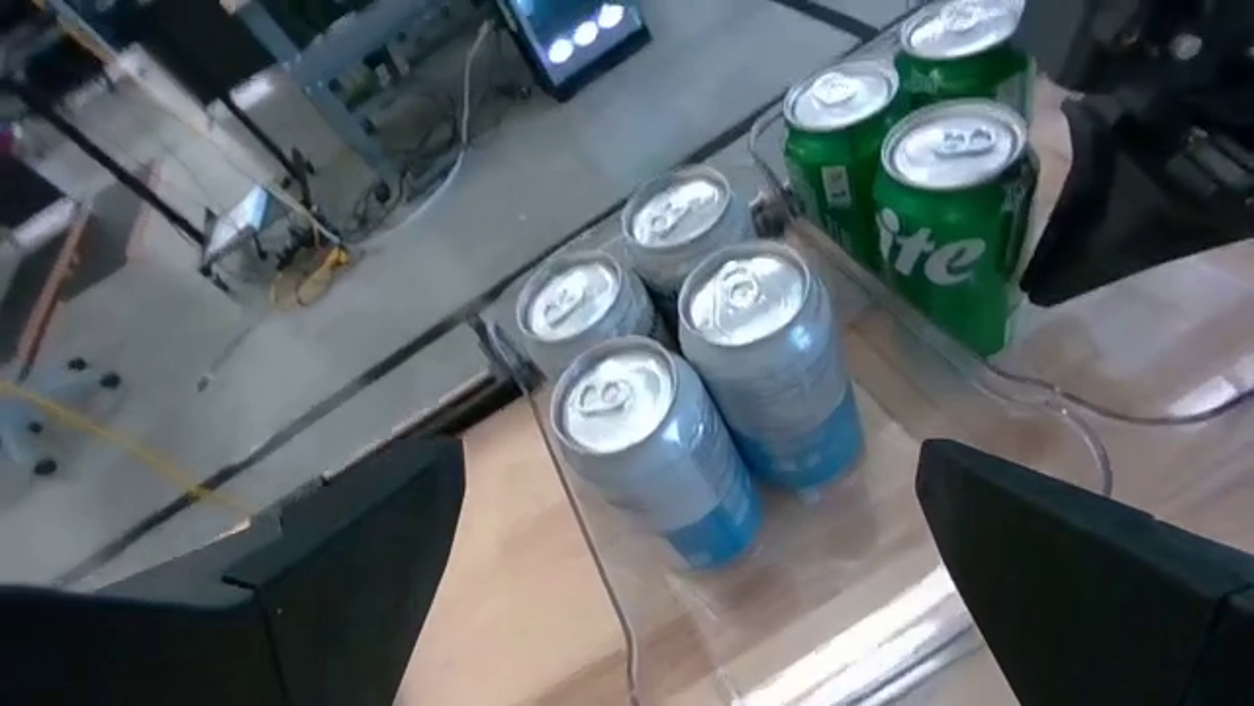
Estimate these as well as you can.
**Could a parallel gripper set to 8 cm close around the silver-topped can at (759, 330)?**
Yes

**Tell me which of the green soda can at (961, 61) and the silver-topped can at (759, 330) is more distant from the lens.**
The green soda can

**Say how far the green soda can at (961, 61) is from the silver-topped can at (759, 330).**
6.7 in

